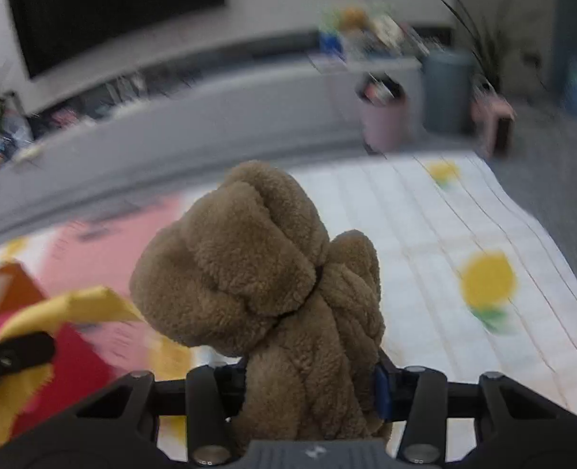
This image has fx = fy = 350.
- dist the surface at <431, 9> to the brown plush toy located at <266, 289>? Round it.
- A straight line from the surface at <431, 9> to the brown plush toy located at <266, 289> would be 2.0 m long.
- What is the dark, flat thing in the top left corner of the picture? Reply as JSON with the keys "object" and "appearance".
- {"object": "possibly a screen", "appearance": "black, flat panel, blurry and partly out of view"}
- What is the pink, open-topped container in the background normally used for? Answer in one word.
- Storage
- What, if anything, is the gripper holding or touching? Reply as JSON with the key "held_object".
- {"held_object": "brown plush toy"}
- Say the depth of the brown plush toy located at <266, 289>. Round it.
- The z-distance from the camera to the brown plush toy located at <266, 289> is 0.1 m.
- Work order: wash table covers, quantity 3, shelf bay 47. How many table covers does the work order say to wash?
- The work order says to wash 3 table covers.
